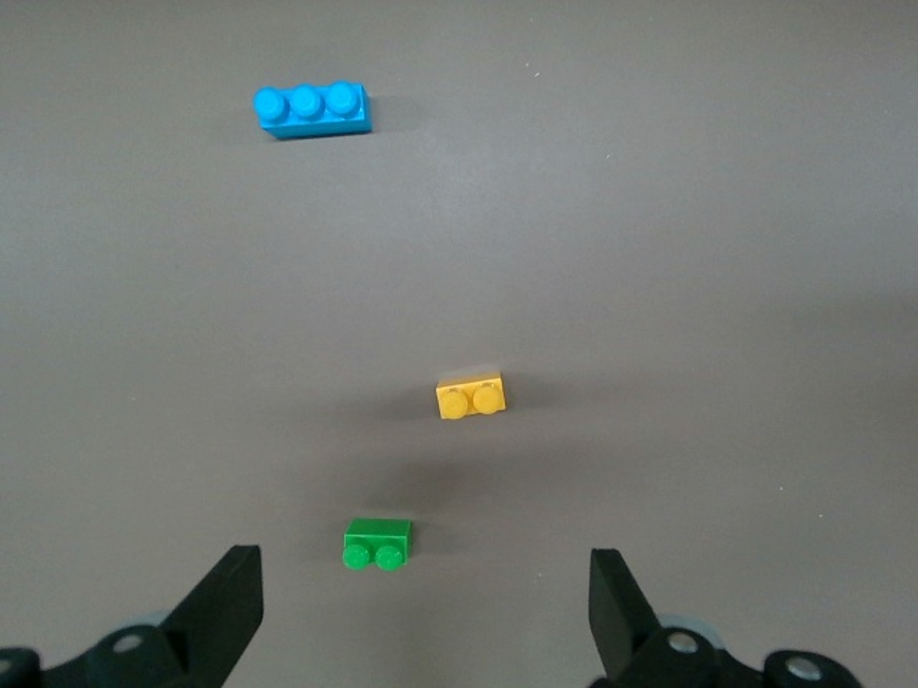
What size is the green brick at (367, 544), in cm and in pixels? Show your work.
Actual size ≈ 6.3 cm
Endpoints: (344, 544), (409, 544)
Size in pixels = 409 - 344 = 65 px
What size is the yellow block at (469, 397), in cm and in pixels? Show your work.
Actual size ≈ 6.1 cm
Endpoints: (437, 402), (502, 392)
Size in pixels = √((502 - 437)² + (402 - 392)²) = 66 px
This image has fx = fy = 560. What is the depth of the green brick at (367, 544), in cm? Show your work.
Depth = focal length × actual size / size in pixels = 560 × 6.3 / 65 = 54.3 cm
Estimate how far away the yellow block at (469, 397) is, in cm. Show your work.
Depth = focal length × actual size / size in pixels = 560 × 6.1 / 66 = 51.8 cm
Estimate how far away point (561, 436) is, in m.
0.569
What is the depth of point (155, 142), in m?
0.530
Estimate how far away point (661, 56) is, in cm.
51.5
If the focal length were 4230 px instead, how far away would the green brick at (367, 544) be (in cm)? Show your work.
Depth = focal length × actual size / size in pixels = 4230 × 6.3 / 65 = 410.0 cm
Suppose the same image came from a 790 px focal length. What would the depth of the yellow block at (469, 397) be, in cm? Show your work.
Depth = focal length × actual size / size in pixels = 790 × 6.1 / 66 = 73.0 cm
